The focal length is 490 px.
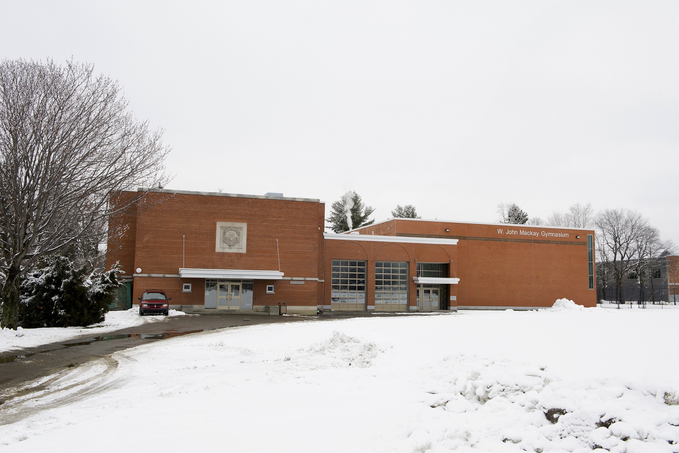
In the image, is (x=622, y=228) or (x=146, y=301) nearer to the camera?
(x=146, y=301)

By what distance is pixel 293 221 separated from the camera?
120 ft

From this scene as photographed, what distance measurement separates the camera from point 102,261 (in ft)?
137

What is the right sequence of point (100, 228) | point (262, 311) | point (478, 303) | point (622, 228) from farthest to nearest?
point (622, 228), point (478, 303), point (262, 311), point (100, 228)

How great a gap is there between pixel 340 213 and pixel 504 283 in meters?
34.4

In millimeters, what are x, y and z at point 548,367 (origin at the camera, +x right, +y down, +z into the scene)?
(3146, 2124, 7355)

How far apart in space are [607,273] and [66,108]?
235ft

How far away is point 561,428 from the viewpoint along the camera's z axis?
5.71 metres

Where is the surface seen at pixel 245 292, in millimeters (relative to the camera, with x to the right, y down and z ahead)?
(-6732, 4732, 35188)

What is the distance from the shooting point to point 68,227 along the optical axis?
61.8 ft

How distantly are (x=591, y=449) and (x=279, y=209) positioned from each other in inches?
1260

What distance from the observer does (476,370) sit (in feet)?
25.4

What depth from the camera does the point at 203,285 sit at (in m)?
34.2

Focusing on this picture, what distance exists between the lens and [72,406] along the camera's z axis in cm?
810

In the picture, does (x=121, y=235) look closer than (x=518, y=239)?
Yes

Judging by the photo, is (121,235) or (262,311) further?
(262,311)

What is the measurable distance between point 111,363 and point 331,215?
210ft

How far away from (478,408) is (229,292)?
29.8 meters

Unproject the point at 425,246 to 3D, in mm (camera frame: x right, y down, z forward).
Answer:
(7396, 1706, 42062)

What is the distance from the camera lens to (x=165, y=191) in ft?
111

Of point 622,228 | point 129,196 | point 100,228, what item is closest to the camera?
point 100,228

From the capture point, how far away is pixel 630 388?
19.7 feet

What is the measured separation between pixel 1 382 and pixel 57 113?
34.4 feet
